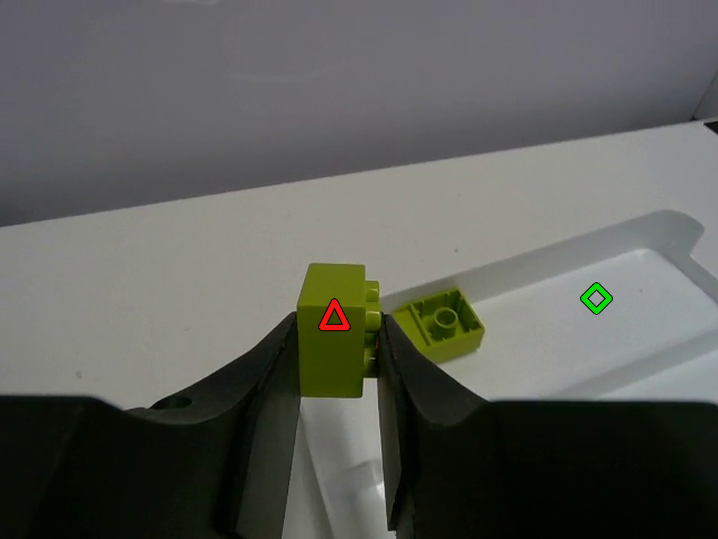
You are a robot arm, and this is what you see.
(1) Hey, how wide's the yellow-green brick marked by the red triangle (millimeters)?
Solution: 24 mm
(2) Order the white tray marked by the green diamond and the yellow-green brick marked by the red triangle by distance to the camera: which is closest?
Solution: It looks like the yellow-green brick is nearer.
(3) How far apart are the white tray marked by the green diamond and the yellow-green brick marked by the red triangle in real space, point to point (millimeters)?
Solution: I'd say 217 mm.
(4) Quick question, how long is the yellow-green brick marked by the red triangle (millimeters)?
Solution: Somewhere around 42 mm.
